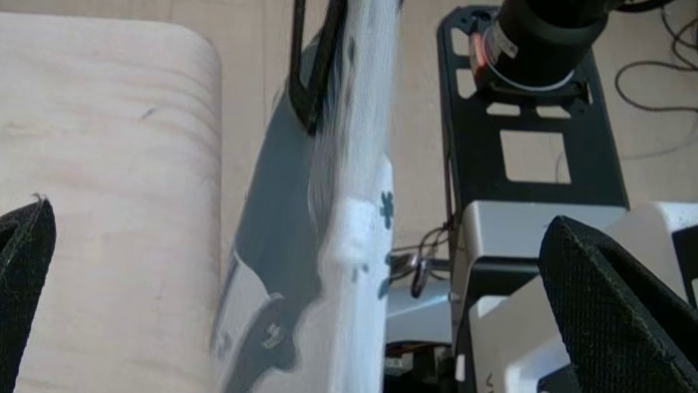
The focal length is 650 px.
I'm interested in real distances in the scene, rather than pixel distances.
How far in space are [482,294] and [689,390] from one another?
477 millimetres

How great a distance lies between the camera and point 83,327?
30.8 cm

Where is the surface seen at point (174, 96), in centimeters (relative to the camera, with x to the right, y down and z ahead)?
(-10.4, -6.0, 38.1)

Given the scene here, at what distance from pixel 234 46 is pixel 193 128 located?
42.30 inches

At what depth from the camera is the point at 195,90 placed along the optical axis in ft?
1.270

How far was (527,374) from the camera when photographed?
1.574 feet

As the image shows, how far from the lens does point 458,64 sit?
65.2 cm

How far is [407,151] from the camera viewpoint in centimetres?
135.7

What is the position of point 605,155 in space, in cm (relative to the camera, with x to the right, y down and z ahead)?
(22.5, -3.5, 61.9)

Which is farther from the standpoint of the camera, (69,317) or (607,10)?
(607,10)

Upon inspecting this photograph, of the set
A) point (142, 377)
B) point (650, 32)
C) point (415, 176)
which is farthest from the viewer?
point (650, 32)

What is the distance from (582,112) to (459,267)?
0.649ft

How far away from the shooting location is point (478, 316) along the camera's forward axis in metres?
0.527

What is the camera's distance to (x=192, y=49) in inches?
15.64

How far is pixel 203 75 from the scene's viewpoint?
39.5cm

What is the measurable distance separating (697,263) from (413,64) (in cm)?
121.1

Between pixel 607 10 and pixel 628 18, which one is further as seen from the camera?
pixel 628 18
